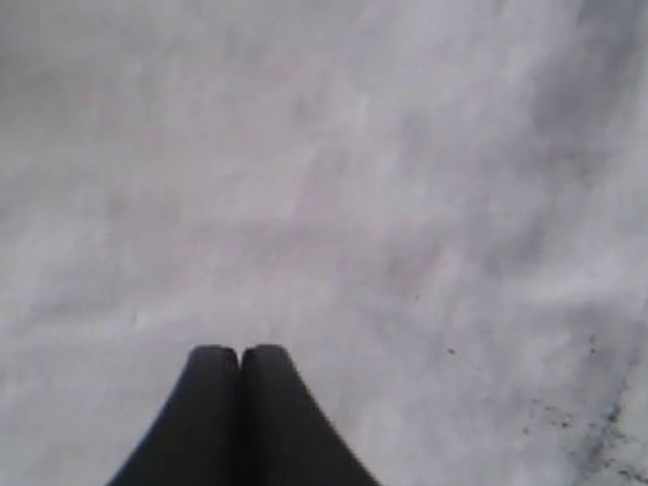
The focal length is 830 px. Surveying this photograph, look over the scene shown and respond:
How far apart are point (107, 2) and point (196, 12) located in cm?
2.1

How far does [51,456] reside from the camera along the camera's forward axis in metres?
0.218

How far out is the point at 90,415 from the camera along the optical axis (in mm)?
211

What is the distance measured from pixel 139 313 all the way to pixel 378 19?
8.9cm

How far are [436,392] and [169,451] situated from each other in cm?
11.4

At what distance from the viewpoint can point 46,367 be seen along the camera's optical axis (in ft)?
0.685

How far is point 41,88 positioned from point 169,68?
0.105 ft

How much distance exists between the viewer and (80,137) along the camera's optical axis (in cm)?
18.5

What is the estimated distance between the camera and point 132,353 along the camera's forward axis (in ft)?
0.664

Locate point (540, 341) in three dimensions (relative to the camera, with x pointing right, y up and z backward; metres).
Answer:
(0.045, -0.020, -0.185)

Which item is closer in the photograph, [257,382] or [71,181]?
[257,382]

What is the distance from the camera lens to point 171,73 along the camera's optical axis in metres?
0.176

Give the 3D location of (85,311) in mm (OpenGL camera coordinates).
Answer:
(-58, -17, -201)

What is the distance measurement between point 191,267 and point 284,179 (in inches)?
1.23

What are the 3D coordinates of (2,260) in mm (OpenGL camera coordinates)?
(-80, -5, -201)

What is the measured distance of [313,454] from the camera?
8.9 centimetres

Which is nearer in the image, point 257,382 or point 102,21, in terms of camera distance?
point 257,382

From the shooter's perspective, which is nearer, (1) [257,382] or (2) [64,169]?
(1) [257,382]

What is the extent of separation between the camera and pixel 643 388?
184 millimetres

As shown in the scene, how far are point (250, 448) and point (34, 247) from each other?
12.1cm

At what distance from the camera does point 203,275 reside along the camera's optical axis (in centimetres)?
19.3
